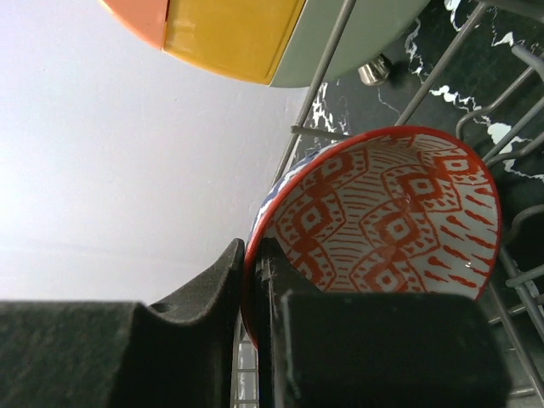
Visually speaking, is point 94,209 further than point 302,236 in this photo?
Yes

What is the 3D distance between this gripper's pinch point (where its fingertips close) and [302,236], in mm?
30

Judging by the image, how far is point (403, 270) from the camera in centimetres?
18.0

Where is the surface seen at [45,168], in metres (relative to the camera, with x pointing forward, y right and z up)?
(0.546, -0.375, 0.063)

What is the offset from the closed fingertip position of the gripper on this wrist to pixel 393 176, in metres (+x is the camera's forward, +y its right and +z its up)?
(0.011, 0.066, 0.032)

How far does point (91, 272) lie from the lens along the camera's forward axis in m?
0.772

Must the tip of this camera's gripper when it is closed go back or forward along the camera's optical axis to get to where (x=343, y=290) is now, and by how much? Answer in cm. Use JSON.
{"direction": "forward", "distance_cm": 3.1}

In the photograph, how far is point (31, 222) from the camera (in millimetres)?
640

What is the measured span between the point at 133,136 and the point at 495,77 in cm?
47.0

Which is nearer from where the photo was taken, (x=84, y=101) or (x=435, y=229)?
(x=435, y=229)

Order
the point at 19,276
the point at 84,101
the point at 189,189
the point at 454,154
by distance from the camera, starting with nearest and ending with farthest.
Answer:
the point at 454,154, the point at 84,101, the point at 189,189, the point at 19,276

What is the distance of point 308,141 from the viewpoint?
18.44 inches

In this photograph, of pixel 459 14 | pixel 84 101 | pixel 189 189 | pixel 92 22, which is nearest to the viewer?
pixel 459 14

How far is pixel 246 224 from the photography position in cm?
66.0

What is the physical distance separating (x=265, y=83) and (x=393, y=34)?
96 mm

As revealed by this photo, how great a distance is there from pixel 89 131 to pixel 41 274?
1.524ft

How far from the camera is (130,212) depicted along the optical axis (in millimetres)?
628

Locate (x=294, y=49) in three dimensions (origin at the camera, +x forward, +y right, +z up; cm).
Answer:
(23.3, 1.5, 11.0)

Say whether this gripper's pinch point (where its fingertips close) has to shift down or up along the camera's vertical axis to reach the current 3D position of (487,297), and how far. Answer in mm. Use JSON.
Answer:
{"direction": "down", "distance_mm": 27}

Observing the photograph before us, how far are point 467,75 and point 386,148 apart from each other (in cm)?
9.2

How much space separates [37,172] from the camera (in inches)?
21.68

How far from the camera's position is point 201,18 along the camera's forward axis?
21.3 centimetres

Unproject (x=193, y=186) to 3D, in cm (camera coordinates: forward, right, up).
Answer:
(58.6, -13.9, 3.6)

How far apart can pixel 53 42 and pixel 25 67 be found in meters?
0.058

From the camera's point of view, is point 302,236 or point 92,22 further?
point 92,22

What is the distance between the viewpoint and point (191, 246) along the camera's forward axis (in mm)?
709

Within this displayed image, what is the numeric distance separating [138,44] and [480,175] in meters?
0.417
